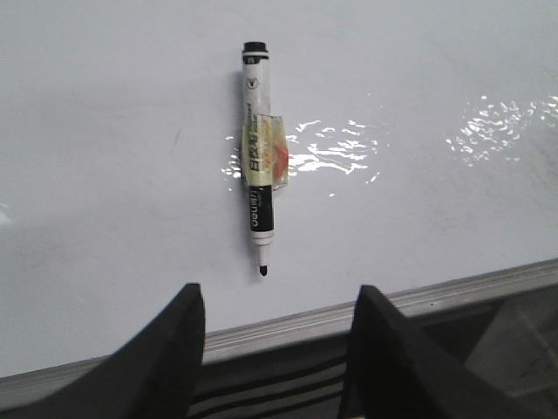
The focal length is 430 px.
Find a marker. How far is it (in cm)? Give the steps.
Position in the image: (256, 147)
Edges: (256, 42), (259, 265)
Span in the image = √((259 − 256)² + (265 − 42)²) = 223 px
Physical span ≈ 12.9 cm
Depth = focal length × physical span ÷ span in the image = 430 × 12.9 ÷ 223 = 24.9 cm
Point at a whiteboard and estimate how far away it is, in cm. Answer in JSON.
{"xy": [417, 108], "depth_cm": 28.6}
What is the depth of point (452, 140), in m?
0.29
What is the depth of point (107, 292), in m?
0.27
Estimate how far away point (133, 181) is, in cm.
26.0
